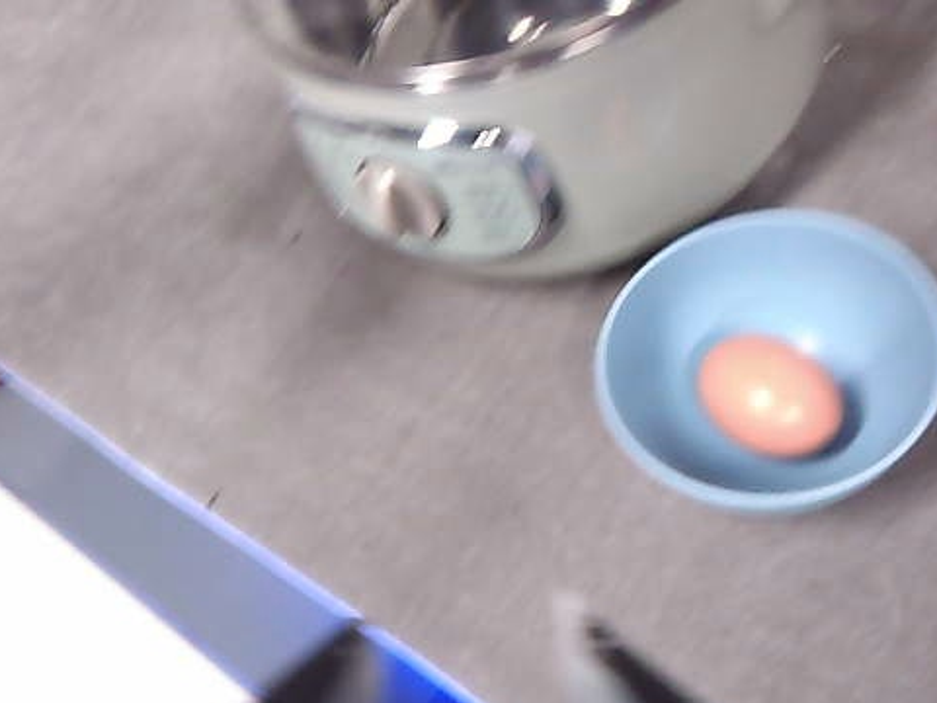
Query: I want to know how far the egg is from the camera. Report lengths in cm. Leave out the unit.
Result: 33
Query: The egg — real length (cm)? Leave out the unit.
Result: 6
Query: Could you tell me the width of the egg (cm)? Leave out the unit.
Result: 4
